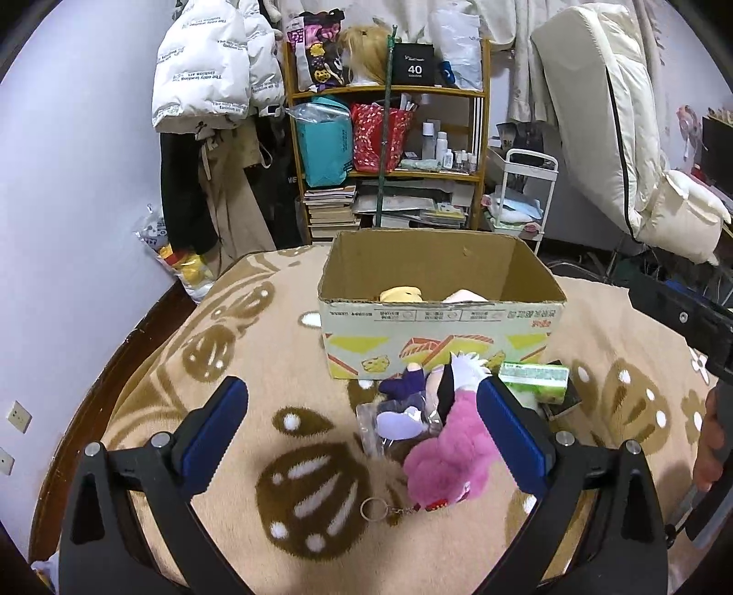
- Camera-to-spot at (520, 361) range?
A. 73 cm
B. 45 cm
C. 27 cm
- C.
- what depth is the patterned blanket located at (284, 348) at
A. 20 cm
B. 34 cm
C. 59 cm
- B.
- Compute the depth of the spot at (215, 414) in camera coordinates.
A. 8 cm
B. 12 cm
- A.
- Give an estimate of the distance between the white-haired plush located at (465, 366) and the patterned blanket located at (284, 348).
A. 37 cm
B. 22 cm
C. 105 cm
D. 62 cm
- B.
- Camera distance of the pink plush toy located at (451, 451)?
A. 65 cm
B. 19 cm
C. 35 cm
D. 10 cm
- B.
- Need the closer of the white-haired plush located at (465, 366) and the spot at (374, 73) to the camera.
A. the white-haired plush located at (465, 366)
B. the spot at (374, 73)
- A.
- how far away is the pink plush toy located at (451, 451) from the spot at (282, 510)
A. 28 cm
B. 16 cm
C. 9 cm
- B.
- The spot at (491, 357) or the spot at (291, 312), which one's closer?
A. the spot at (291, 312)
B. the spot at (491, 357)
- B.
